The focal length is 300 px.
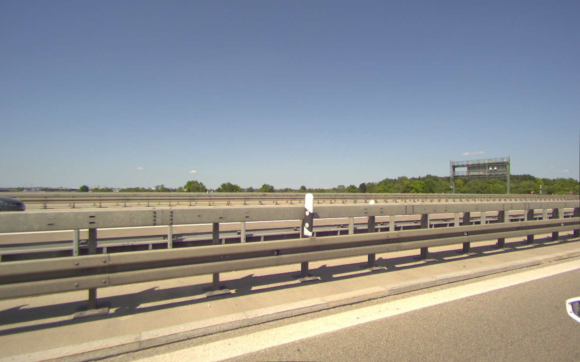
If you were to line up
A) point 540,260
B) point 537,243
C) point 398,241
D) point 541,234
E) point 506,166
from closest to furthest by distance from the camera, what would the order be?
point 398,241
point 540,260
point 537,243
point 541,234
point 506,166

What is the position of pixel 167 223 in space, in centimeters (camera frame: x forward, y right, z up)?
(334, -140, -43)

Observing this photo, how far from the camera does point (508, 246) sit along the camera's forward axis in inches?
271

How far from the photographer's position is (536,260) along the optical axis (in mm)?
5896

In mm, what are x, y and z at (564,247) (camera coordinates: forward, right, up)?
(6972, 6374, -1454)

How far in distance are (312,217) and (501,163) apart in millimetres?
91296

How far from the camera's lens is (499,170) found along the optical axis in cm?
7631

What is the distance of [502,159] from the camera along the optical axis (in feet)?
250

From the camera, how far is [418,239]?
5.09m

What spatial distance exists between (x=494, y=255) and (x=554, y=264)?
3.23 ft

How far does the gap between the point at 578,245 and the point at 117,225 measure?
383 inches

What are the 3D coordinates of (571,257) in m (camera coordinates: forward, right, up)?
(6.29, 5.92, -1.51)

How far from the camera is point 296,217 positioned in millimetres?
4175

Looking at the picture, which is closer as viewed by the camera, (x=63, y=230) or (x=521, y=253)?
(x=63, y=230)

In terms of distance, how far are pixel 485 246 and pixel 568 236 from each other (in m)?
3.66

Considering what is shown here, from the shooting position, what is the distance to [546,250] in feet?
21.8

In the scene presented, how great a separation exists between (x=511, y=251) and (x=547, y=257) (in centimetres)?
63

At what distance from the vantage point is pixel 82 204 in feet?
61.8

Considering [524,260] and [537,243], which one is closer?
[524,260]

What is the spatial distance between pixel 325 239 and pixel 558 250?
5585mm

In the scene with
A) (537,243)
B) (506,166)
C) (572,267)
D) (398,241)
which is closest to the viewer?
(398,241)

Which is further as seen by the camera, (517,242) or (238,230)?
(517,242)

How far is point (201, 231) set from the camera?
588 cm
